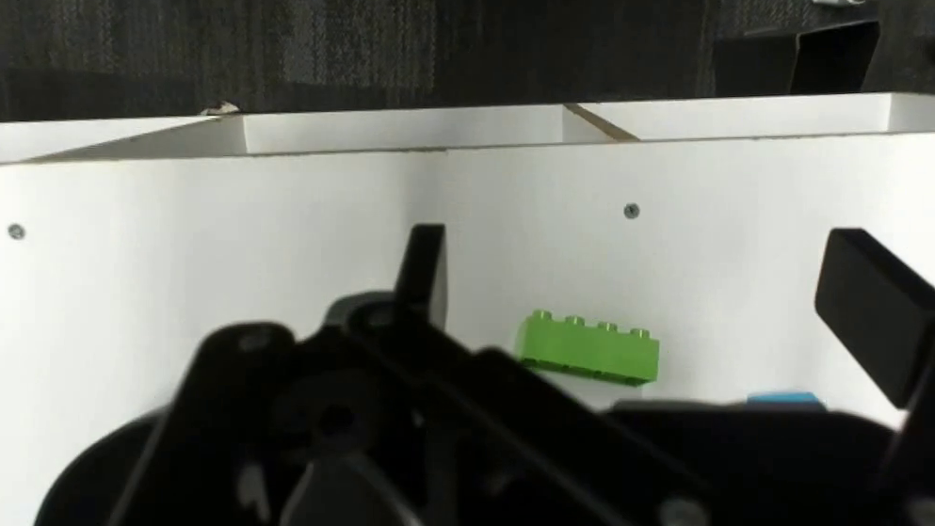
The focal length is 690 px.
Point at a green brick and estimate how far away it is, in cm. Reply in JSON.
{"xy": [591, 348], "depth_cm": 31.5}
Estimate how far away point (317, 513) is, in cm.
33.8
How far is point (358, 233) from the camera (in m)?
0.333
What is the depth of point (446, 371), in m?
0.093
